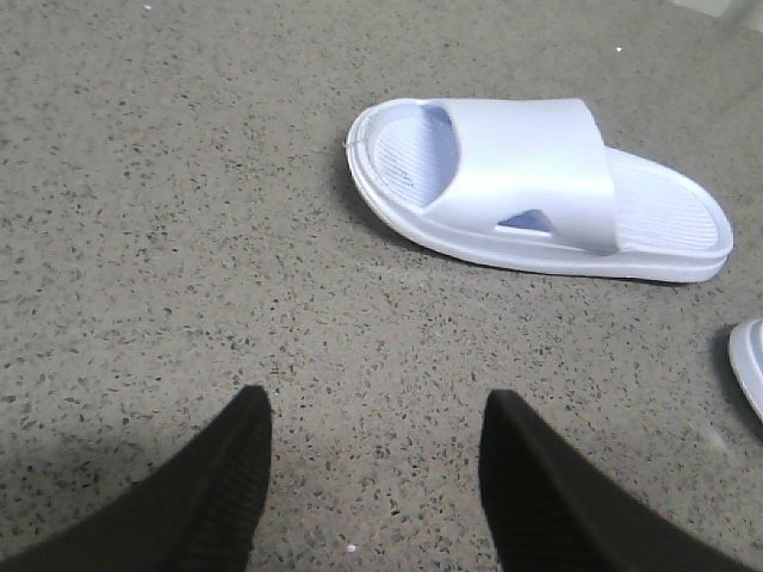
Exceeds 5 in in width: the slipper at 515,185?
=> no
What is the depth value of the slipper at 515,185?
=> Roughly 10.6 in.
